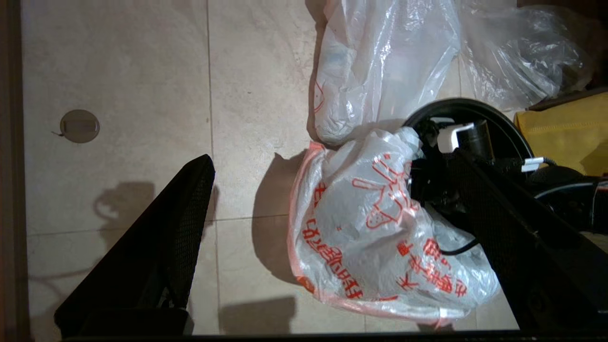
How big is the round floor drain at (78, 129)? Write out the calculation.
Physical size ≈ 6.0 cm
Edge pixels: (77, 143), (82, 109)
Size in the image = √((82 − 77)² + (143 − 109)²) = 34 px
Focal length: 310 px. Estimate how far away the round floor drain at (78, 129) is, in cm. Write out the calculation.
Depth = focal length × physical size / size in the image = 310 × 6.0 / 34 = 54.7 cm
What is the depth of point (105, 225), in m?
0.539
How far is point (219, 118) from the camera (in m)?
0.606
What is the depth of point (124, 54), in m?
0.559
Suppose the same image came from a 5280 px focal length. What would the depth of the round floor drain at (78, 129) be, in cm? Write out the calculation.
Depth = focal length × physical size / size in the image = 5280 × 6.0 / 34 = 931.8 cm
